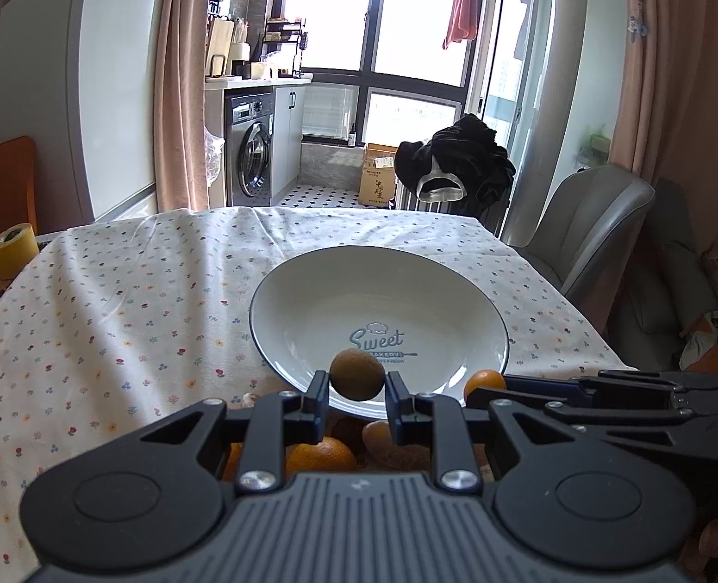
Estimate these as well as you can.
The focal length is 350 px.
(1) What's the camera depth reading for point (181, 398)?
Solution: 21.4 centimetres
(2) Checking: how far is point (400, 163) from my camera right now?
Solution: 117.7 centimetres
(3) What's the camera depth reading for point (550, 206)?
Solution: 110.3 centimetres
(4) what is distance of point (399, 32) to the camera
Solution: 206.3 centimetres
